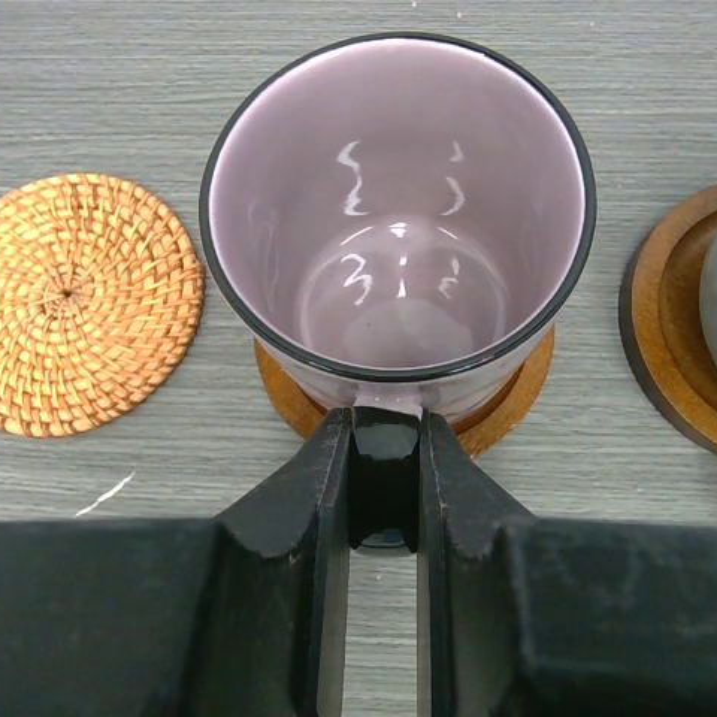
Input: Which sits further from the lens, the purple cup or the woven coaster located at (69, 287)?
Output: the woven coaster
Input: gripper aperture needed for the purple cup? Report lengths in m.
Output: approx. 0.087 m
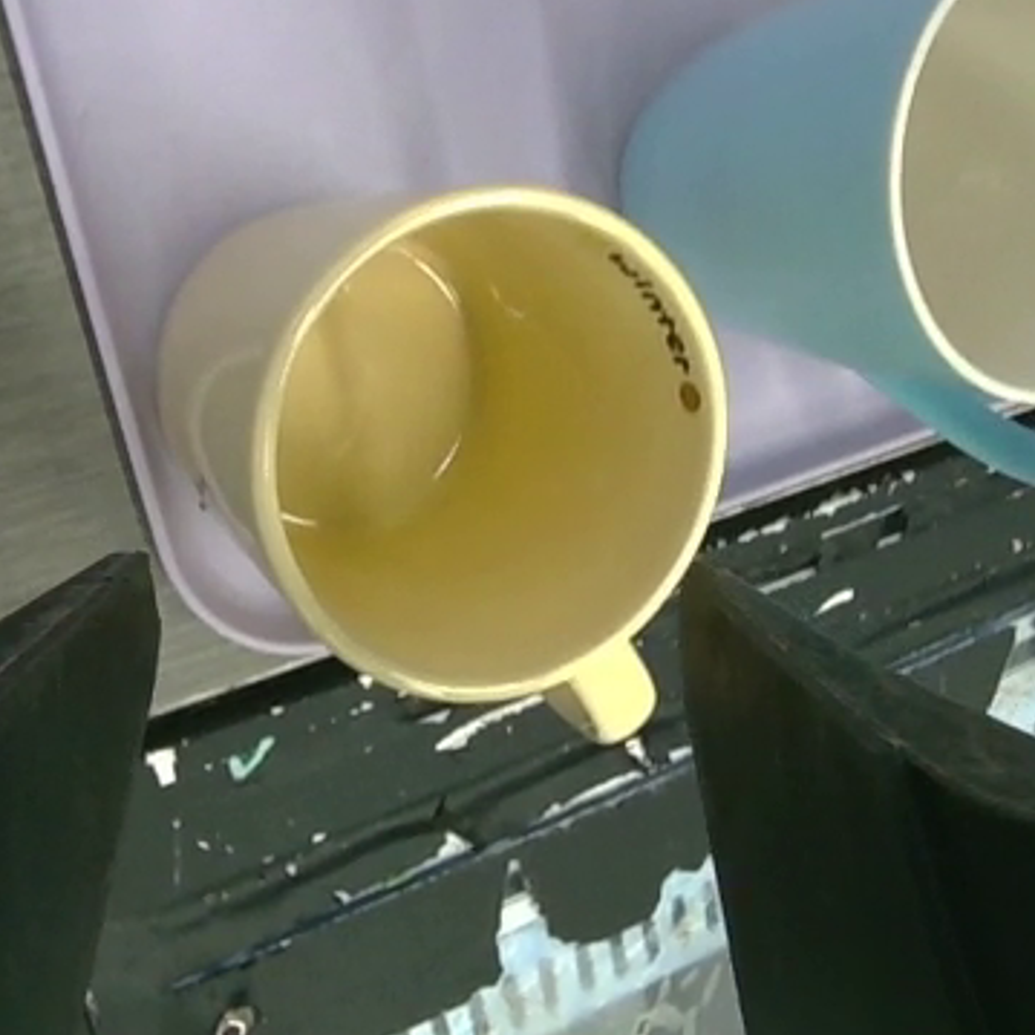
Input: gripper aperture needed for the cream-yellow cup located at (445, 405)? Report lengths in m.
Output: approx. 0.074 m
